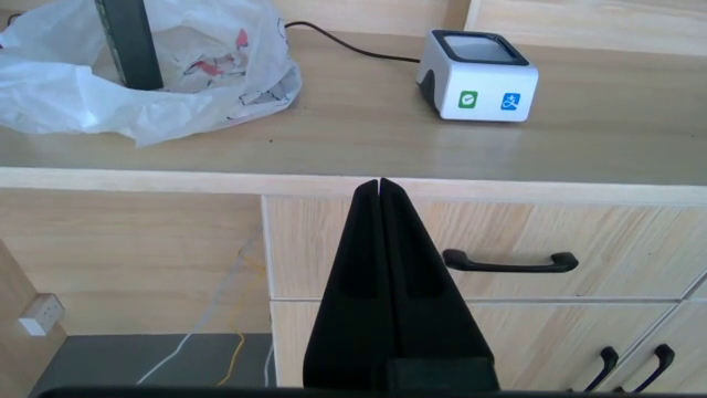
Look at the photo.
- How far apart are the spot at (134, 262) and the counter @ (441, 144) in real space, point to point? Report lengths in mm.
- Roughly 865mm in a straight line.
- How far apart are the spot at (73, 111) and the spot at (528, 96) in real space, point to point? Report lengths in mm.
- Roughly 408mm in a straight line.
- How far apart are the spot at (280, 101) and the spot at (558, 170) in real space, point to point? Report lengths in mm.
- Roughly 259mm in a straight line.
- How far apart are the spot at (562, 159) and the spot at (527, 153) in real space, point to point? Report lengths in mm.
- Roughly 31mm in a straight line.
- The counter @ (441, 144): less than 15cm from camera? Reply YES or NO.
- NO
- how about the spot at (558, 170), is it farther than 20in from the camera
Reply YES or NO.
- NO
